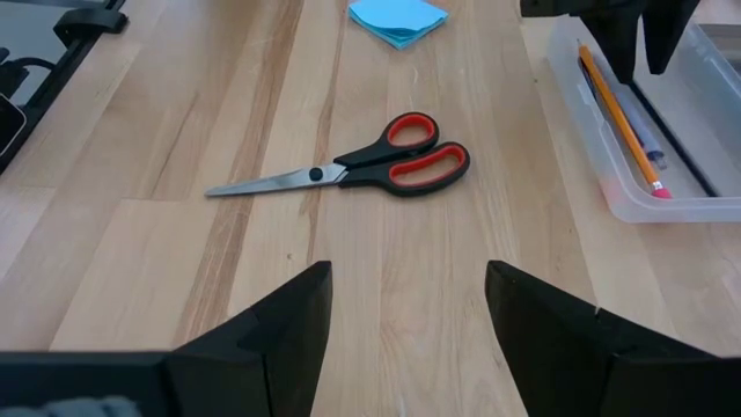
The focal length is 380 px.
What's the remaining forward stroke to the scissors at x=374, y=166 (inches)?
7.0 inches
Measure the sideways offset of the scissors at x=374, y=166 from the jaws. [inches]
0.4 inches left
